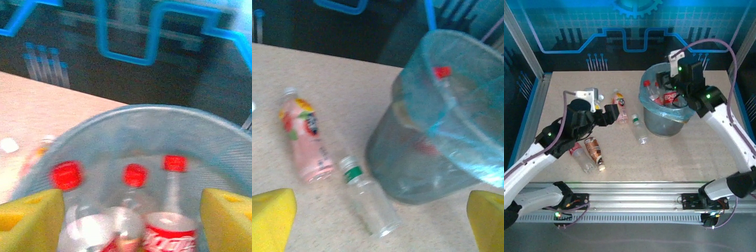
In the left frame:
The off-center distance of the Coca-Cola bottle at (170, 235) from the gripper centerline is 0.05 meters right.
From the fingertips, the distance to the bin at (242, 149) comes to 0.19 meters.
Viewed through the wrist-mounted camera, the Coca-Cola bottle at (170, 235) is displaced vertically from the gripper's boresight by 0.16 meters down.
